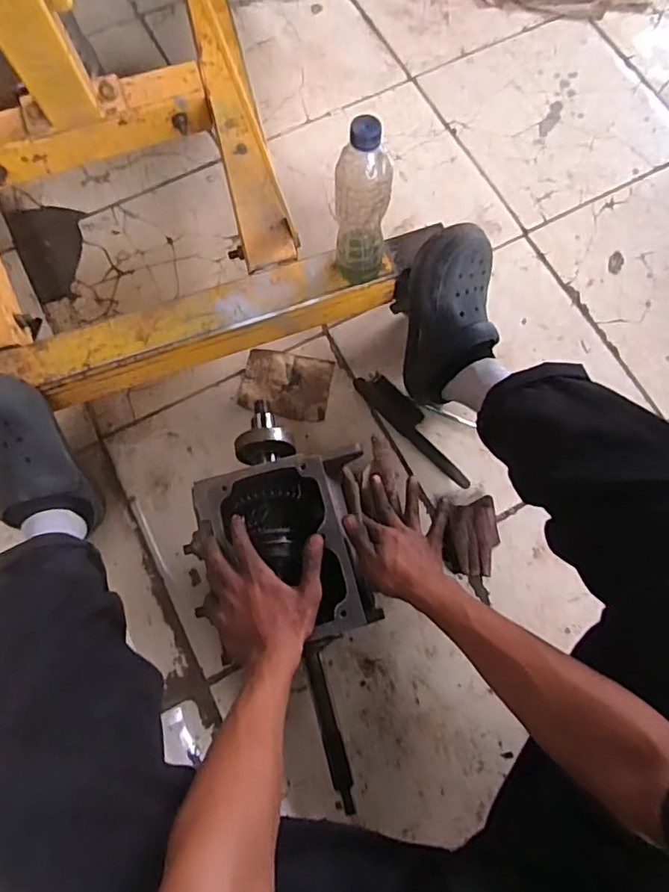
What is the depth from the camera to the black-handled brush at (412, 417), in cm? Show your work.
Opposite edges: (356, 377), (470, 486)
True span parallel to the image plane ≈ 24.5 cm
Span in pixels = √((470 - 356)² + (486 - 377)²) = 158 px
Focal length ≈ 560 px
Depth = focal length × true span / span in pixels = 560 × 24.5 / 158 = 86.8 cm
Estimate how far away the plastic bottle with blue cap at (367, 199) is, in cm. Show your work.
Opposite edges: (363, 114), (363, 282)
True span parallel to the image plane ≈ 20.1 cm
Span in pixels = 282 - 114 = 168 px
Depth = focal length × true span / span in pixels = 560 × 20.1 / 168 = 67.0 cm
